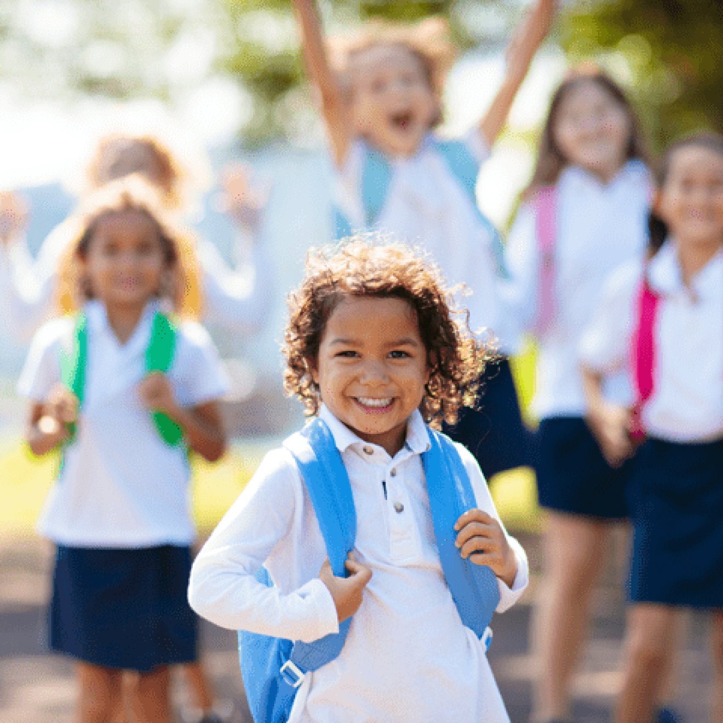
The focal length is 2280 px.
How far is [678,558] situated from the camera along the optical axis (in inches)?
250

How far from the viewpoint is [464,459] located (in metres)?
4.08

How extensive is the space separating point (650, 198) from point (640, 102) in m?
8.72

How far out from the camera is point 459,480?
390cm

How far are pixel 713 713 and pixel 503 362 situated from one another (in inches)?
52.7

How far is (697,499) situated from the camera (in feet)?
21.0

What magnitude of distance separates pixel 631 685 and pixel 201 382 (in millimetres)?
1504

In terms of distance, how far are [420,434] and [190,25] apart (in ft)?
57.9

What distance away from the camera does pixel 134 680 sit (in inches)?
243

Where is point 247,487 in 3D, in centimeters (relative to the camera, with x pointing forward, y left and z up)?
(374, 19, -21)

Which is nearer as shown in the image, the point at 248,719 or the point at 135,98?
the point at 248,719

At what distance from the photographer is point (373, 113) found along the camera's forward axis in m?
6.31

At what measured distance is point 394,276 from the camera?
3899 millimetres

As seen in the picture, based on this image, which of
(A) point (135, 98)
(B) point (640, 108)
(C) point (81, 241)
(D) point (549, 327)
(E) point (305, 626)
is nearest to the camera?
(E) point (305, 626)

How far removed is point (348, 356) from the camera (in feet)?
12.6

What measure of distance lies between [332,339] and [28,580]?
31.2ft

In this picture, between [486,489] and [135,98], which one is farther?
[135,98]

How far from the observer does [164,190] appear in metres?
7.20

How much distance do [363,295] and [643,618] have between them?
2842 mm

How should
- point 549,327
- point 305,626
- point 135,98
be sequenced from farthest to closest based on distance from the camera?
point 135,98
point 549,327
point 305,626

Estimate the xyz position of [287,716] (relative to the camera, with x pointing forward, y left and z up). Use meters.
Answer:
(3.75, 0.12, -0.58)

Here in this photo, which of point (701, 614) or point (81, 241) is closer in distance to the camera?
point (81, 241)

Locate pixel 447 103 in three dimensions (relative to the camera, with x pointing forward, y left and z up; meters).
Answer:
(17.37, -0.65, 1.97)
